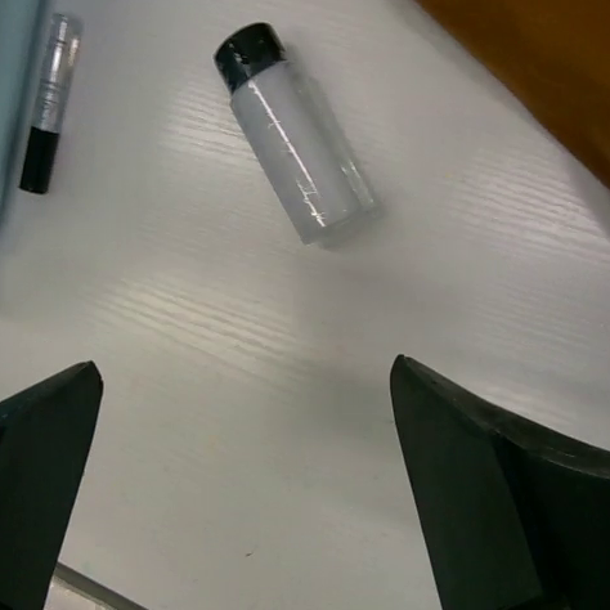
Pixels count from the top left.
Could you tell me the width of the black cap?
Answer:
Something like 1.9 centimeters.
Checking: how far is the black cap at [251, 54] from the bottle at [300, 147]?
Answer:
Just about 4.2 centimeters.
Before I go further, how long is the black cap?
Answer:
2.7 centimeters end to end.
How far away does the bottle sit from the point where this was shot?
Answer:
Its depth is about 21.3 centimeters.
